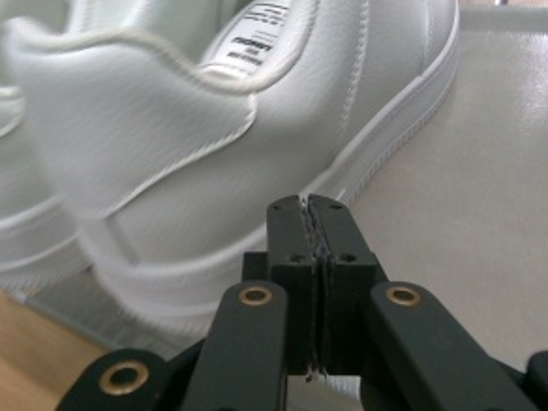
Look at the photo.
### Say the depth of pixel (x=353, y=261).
Roughly 0.077 m

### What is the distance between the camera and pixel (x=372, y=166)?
Roughly 0.181 m

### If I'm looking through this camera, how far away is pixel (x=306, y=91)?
Roughly 0.127 m

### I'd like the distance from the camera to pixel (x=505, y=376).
Roughly 0.053 m

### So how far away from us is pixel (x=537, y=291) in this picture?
Roughly 0.142 m

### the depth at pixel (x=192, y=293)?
Roughly 0.134 m

